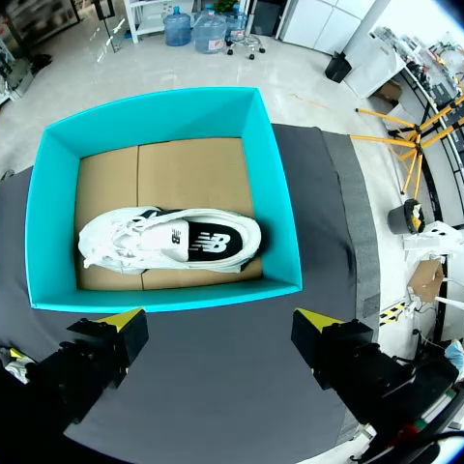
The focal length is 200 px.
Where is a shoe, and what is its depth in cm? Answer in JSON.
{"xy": [127, 241], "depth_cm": 25.6}
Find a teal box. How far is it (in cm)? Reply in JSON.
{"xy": [191, 113], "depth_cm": 29.1}
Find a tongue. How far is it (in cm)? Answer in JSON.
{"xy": [168, 237], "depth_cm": 25.6}
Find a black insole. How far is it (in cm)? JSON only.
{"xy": [213, 242], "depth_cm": 30.2}
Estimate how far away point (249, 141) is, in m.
0.328
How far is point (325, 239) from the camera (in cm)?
37.5
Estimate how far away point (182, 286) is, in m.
0.334
